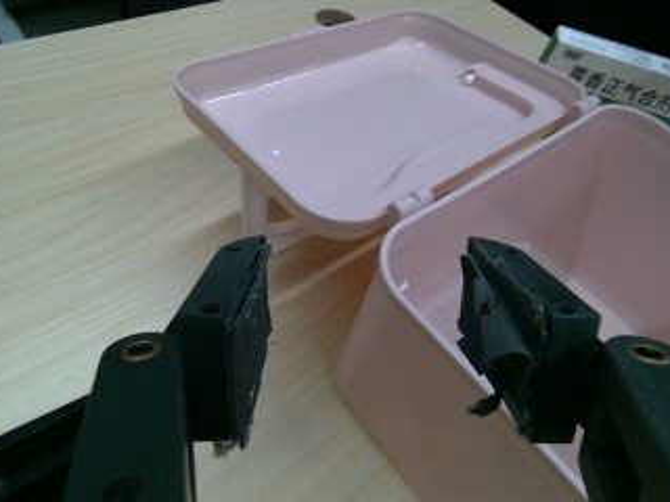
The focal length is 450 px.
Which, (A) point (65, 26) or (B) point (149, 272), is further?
(A) point (65, 26)

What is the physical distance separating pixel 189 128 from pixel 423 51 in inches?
7.79

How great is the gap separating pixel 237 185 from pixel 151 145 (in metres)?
0.08

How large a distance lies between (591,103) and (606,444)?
9.32 inches

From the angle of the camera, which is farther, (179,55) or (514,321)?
(179,55)

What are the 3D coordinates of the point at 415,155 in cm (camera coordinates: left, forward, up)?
(-4.3, 24.2, 5.1)

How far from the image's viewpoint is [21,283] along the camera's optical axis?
0.27 meters

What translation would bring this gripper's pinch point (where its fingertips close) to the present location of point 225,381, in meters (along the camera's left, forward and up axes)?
(0.026, -0.039, -0.015)

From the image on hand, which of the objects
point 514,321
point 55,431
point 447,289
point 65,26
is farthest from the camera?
point 65,26

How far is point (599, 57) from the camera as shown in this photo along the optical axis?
384 mm

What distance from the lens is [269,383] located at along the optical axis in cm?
26.3

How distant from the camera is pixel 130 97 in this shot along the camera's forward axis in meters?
0.39

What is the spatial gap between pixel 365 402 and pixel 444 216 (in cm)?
10.5

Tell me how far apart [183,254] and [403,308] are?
7.42 inches

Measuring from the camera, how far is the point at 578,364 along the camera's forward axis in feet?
0.25

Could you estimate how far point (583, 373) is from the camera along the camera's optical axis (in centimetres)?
7.4

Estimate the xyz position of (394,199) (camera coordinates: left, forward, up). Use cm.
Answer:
(-2.7, 20.5, 2.3)

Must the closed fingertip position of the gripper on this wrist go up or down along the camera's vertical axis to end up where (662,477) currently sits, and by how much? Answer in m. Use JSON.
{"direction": "down", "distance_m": 0.019}

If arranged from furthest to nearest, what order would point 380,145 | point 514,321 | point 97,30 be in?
point 97,30 > point 380,145 > point 514,321

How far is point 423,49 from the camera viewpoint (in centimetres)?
34.7

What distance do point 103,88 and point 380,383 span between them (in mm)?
345

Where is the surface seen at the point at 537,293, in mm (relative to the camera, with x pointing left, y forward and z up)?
(-36, 81, -8)

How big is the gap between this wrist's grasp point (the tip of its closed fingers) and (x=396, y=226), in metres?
0.07

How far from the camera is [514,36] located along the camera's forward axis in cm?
57.6

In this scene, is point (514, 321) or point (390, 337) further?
point (390, 337)

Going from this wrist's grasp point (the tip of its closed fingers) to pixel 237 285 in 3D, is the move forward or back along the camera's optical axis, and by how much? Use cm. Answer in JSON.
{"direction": "back", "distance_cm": 3.1}

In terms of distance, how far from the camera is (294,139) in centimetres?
25.4
